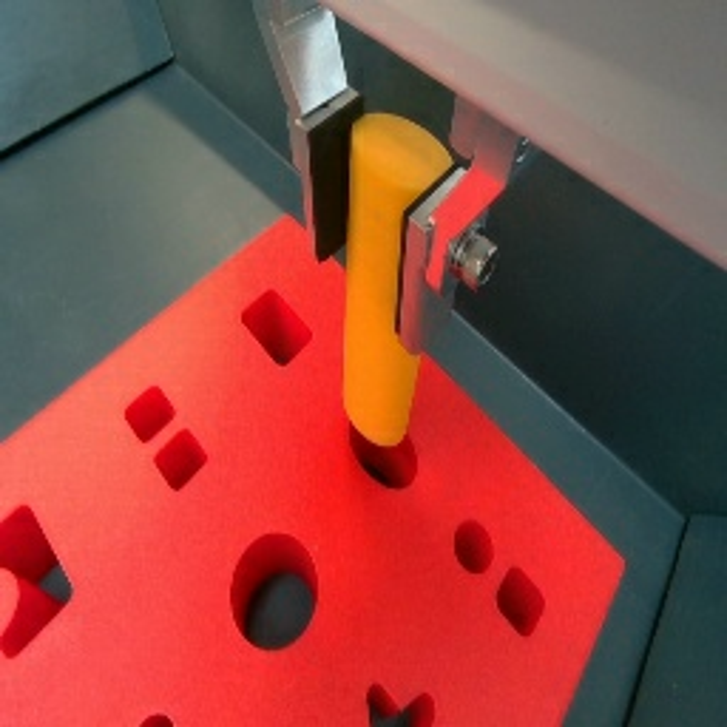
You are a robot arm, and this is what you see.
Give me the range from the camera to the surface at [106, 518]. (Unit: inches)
That's 7.4in.

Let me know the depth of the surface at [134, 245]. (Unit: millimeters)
I'd say 316mm.

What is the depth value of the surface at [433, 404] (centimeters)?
It's 22.7cm away.

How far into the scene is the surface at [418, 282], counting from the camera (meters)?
Roughly 0.120m.

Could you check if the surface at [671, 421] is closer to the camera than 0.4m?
yes

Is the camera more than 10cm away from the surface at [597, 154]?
no

